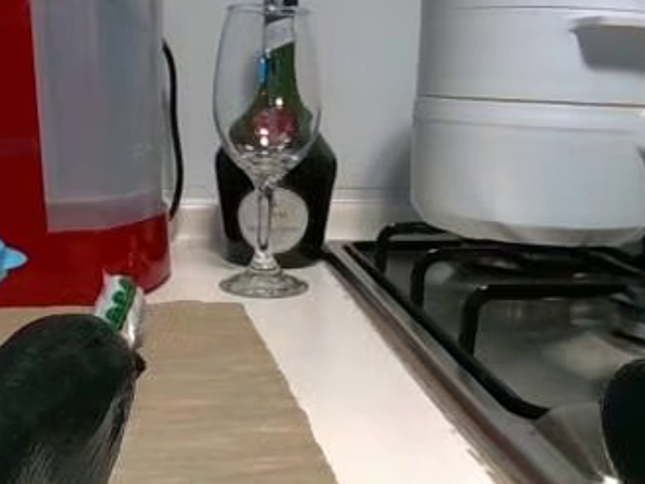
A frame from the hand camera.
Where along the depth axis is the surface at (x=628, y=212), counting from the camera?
0.528 metres

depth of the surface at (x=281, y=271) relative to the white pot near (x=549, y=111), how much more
0.079 metres

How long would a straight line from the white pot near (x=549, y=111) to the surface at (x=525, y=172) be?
0.040 metres

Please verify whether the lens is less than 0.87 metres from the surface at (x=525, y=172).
Yes

